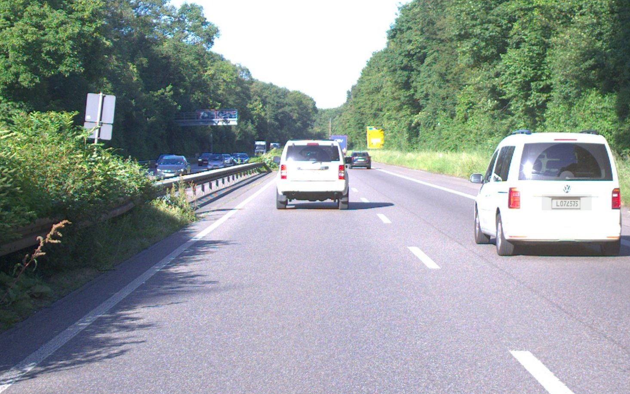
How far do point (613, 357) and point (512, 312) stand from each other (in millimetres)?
2952

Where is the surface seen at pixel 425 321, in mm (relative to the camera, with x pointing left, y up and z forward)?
(-972, -1090, 13010)

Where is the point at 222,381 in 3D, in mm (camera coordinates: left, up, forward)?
(592, -1178, 9489)

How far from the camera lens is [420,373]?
32.5 ft

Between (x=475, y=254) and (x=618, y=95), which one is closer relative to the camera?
(x=475, y=254)

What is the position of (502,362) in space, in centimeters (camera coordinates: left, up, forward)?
(-132, -116, 1041)

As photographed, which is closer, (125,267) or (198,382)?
(198,382)

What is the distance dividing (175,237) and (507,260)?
657 centimetres

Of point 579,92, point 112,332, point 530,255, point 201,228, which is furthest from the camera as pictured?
point 579,92

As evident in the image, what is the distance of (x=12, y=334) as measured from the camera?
1184 cm

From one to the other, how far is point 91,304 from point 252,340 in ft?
9.70

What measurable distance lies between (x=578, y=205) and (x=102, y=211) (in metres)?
6.31

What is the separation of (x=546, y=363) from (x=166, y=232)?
1452cm

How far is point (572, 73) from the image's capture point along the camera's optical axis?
63013mm

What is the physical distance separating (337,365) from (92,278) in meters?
6.86

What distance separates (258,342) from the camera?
11496mm

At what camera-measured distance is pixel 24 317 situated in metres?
12.6

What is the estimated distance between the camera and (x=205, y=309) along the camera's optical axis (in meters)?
13.7

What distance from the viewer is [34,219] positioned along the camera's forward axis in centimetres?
1340

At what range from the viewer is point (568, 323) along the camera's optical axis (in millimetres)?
12790

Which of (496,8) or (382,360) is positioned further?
(496,8)

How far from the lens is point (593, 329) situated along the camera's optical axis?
1237cm

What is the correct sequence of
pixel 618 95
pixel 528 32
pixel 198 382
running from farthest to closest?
pixel 528 32 > pixel 618 95 > pixel 198 382
